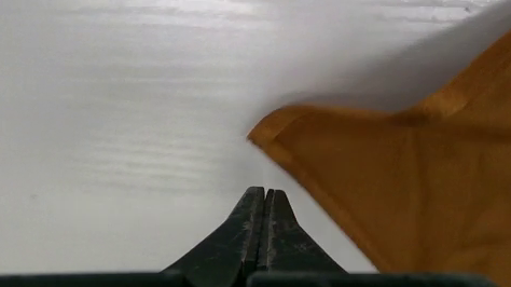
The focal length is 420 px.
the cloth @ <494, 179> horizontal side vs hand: right
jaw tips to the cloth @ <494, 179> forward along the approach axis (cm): 1.3
